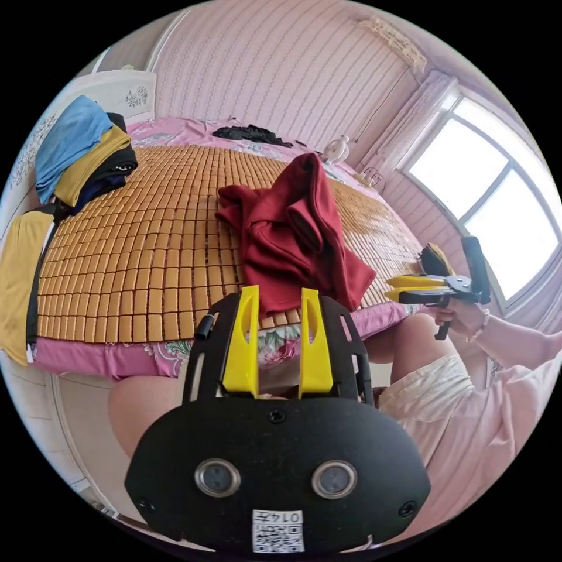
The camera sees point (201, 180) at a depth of 427 mm.
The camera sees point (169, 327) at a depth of 212 mm.
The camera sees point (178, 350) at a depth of 210 mm.
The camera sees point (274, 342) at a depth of 283 mm.
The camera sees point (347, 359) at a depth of 71 mm.
